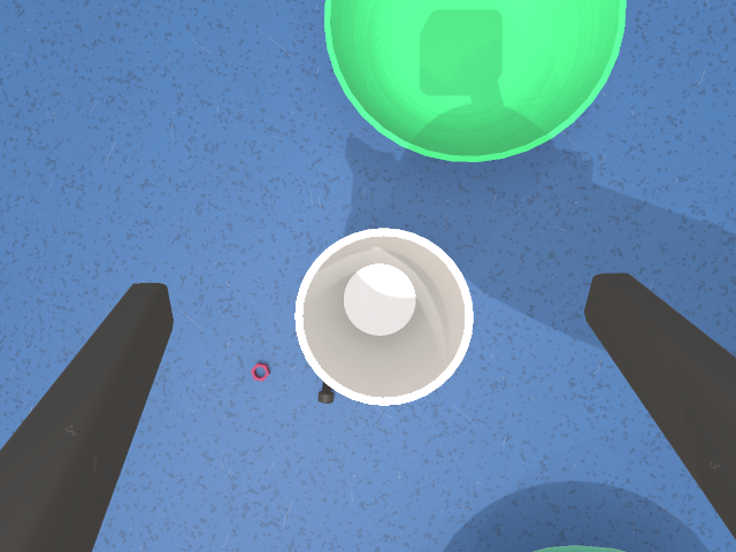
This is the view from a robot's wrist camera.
[request] Is distance camera to the cup at (384, 316) smaller than 200 mm? Return a boolean.
[reply] False
[request] If I'm looking through this camera, how far away is the bolt at (326, 395)?
[reply] ~313 mm.
[request] Measure the bowl at (473, 69) to the cup at (384, 316), straight line.
[reply] ~149 mm.
